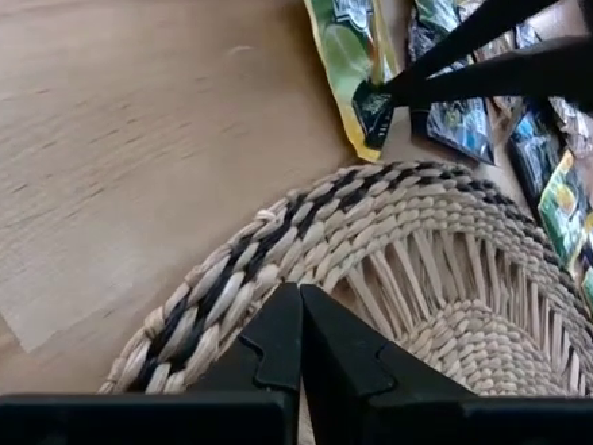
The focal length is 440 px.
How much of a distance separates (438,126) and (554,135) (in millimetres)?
169

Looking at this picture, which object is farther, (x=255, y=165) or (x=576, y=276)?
(x=576, y=276)

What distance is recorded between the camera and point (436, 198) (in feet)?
0.62

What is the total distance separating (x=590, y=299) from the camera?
316 mm

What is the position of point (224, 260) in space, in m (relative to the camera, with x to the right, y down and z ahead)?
(-0.018, 0.010, 0.111)

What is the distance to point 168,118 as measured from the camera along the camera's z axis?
113 mm

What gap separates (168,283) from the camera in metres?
0.10

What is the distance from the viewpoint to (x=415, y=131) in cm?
20.1

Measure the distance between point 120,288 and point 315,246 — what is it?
2.32 inches

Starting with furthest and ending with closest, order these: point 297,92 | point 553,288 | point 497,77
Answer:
point 553,288 > point 497,77 > point 297,92

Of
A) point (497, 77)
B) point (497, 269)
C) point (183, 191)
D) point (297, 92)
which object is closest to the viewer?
point (183, 191)

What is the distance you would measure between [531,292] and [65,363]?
0.748ft

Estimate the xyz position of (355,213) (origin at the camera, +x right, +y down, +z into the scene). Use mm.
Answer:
(20, -3, 149)

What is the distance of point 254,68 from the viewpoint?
139 mm

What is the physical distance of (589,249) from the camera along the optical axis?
1.088 ft

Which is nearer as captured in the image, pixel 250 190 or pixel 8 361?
pixel 8 361

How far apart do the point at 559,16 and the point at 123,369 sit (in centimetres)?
48.9

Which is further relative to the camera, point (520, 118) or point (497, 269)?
point (520, 118)

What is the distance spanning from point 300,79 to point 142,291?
0.09 m

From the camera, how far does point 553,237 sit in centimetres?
28.5

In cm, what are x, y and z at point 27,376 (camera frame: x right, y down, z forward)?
(-5.2, 3.0, 7.9)

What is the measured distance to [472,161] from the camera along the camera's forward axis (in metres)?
0.23
